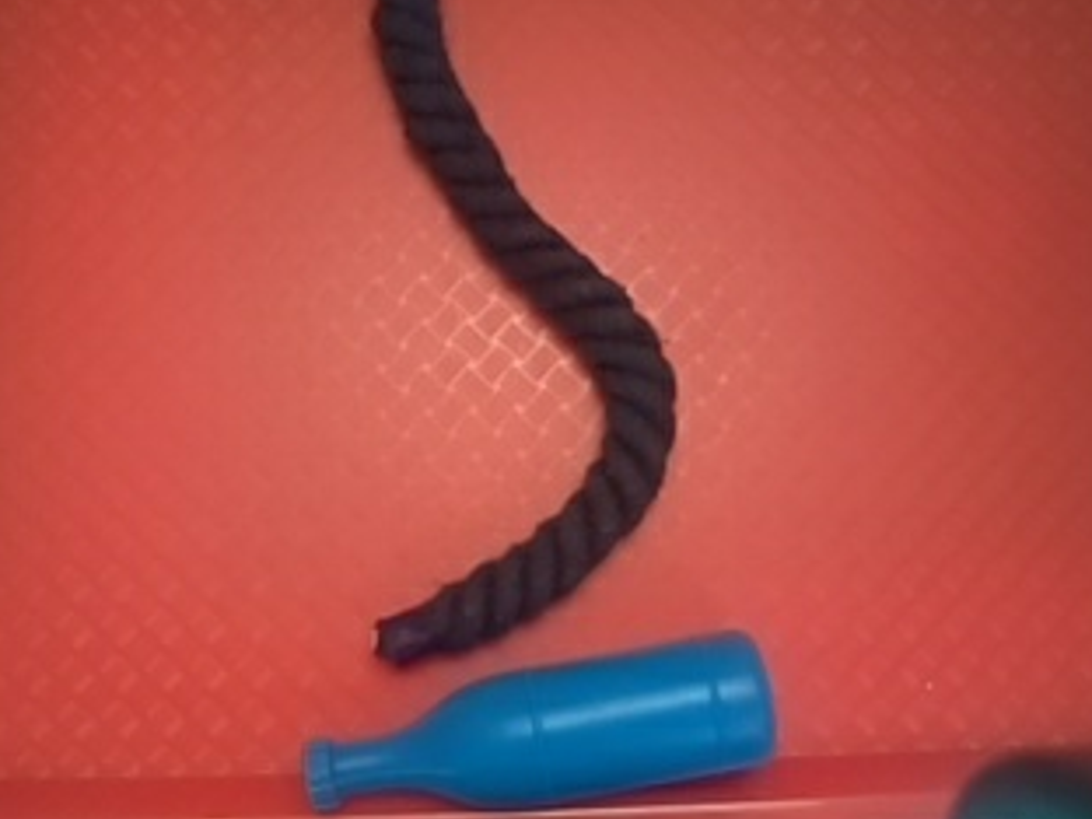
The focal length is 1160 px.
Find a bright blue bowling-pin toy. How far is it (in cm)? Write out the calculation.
Location: (561, 726)
Endpoints: (310, 780), (771, 697)
Apparent span = sqrt((771 - 310)**2 + (780 - 697)**2) = 468 px
Actual span ~ 11.1 cm
Distance from the camera = focal length * actual span / apparent span = 1160 * 11.1 / 468 = 27.5 cm
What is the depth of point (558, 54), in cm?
30.4
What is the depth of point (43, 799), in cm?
28.1
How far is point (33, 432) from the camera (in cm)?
29.4
